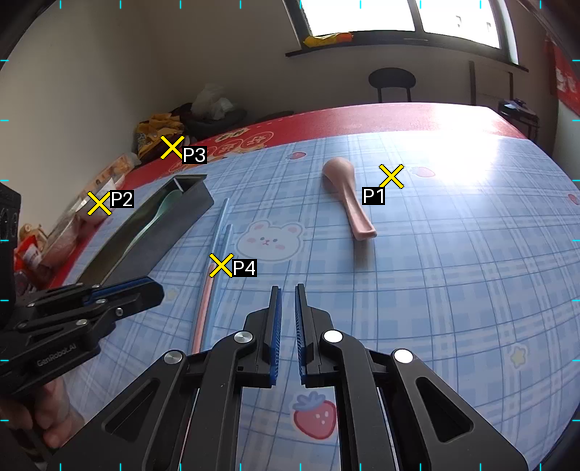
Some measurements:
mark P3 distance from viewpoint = 81 cm
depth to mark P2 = 42 cm
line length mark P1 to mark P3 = 90 cm
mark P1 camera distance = 22 cm
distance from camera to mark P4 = 19 cm
